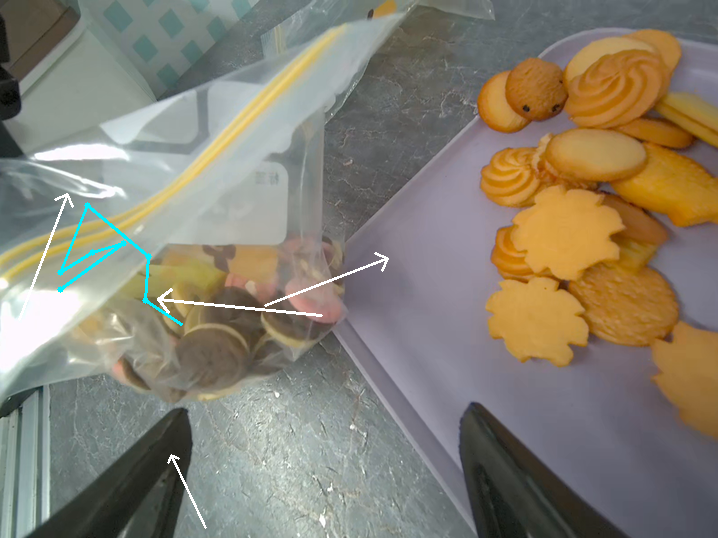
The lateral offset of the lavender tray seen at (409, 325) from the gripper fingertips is 56 mm right.
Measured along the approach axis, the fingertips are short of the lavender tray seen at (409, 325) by 94 mm.
